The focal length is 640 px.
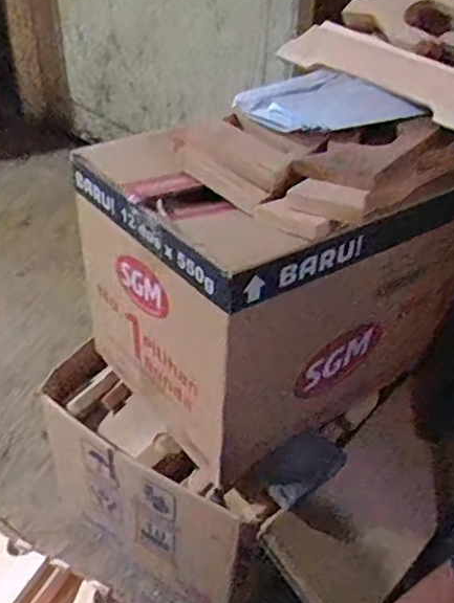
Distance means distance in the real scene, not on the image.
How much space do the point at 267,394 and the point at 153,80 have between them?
983mm

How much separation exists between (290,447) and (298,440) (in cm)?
1.1

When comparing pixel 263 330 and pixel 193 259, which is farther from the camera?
pixel 263 330

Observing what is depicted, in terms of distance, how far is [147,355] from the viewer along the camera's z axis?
25.14 inches

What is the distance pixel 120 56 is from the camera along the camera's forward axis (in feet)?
4.70

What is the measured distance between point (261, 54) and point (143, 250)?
28.72 inches

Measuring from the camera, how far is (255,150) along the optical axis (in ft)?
1.85

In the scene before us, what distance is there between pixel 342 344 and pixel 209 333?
15.9 cm

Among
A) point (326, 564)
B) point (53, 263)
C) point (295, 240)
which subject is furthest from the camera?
point (53, 263)

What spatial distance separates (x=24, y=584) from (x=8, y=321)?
56.3cm

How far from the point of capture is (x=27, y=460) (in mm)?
1017

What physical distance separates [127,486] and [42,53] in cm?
125.7

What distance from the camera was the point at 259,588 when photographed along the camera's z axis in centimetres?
66.3

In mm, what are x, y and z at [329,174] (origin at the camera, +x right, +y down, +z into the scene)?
(84, -105, 524)

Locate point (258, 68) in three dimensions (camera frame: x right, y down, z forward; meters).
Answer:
(0.059, -0.436, 1.198)

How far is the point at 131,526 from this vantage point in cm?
72.7

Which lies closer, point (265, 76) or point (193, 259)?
point (193, 259)

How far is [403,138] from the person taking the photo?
57.0 cm

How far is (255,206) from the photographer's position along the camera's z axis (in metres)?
0.54

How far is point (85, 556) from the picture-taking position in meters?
0.83

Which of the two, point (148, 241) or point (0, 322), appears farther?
point (0, 322)

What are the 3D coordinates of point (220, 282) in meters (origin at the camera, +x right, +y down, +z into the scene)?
(-0.005, -0.014, 0.473)

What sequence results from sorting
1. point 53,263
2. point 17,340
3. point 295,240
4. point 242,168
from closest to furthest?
point 295,240 → point 242,168 → point 17,340 → point 53,263
